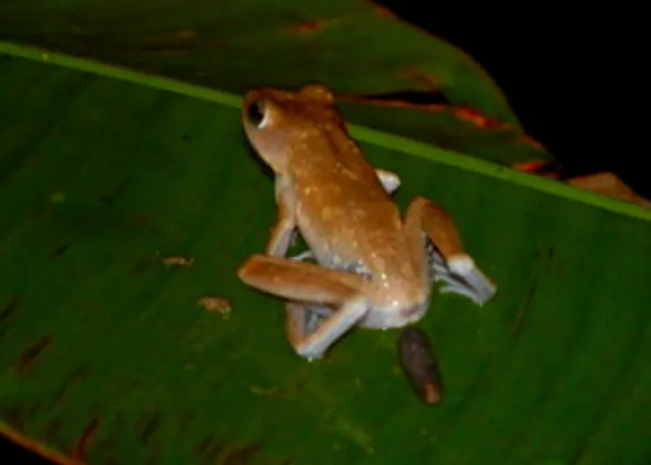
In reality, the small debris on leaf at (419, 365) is 4 millimeters wide.
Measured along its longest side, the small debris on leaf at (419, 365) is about 10 millimeters.
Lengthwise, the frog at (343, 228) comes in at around 38 millimeters.
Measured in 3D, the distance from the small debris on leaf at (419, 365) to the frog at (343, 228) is 24 millimeters.
